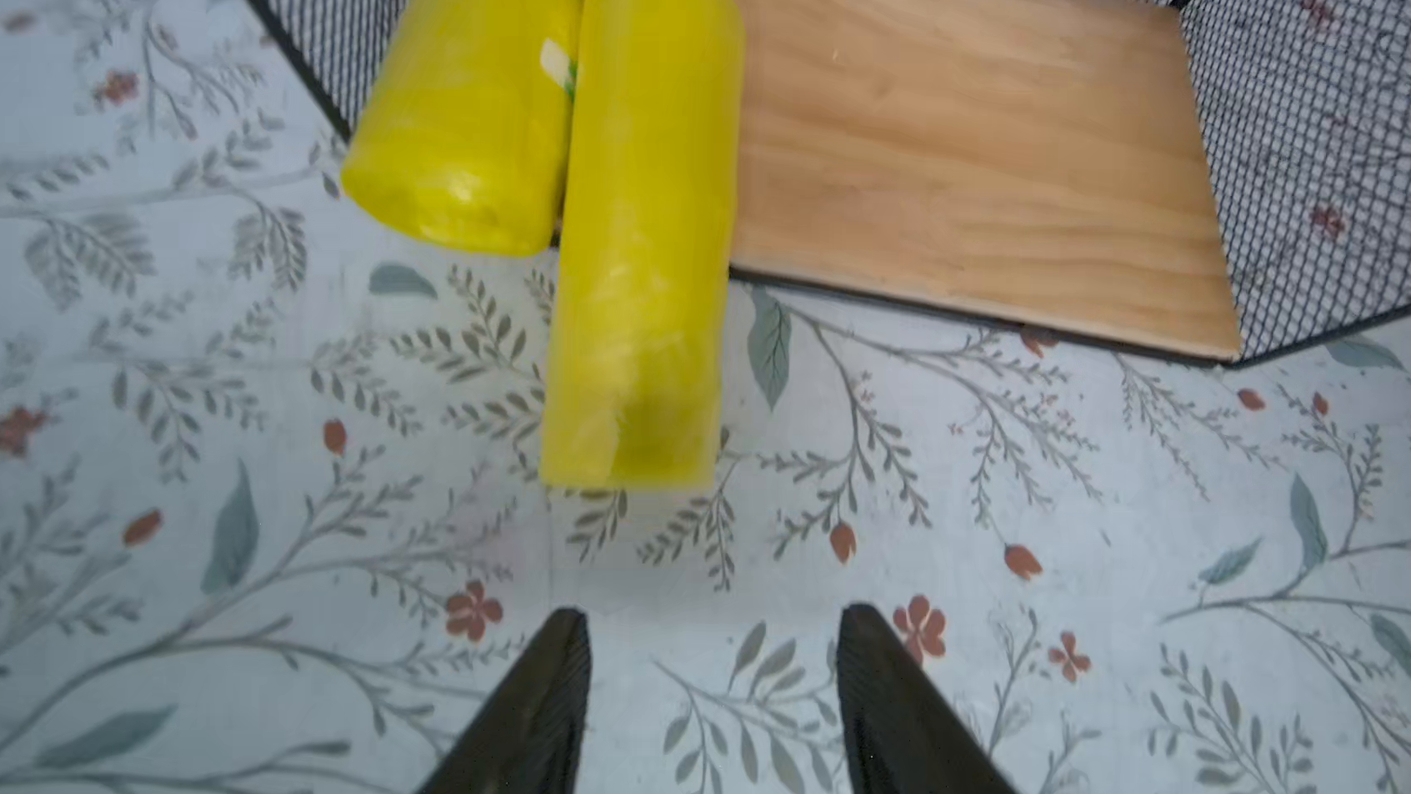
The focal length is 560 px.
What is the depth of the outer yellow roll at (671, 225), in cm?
14.5
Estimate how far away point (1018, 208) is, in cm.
19.5
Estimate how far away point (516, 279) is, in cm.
18.4
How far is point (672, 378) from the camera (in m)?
0.13
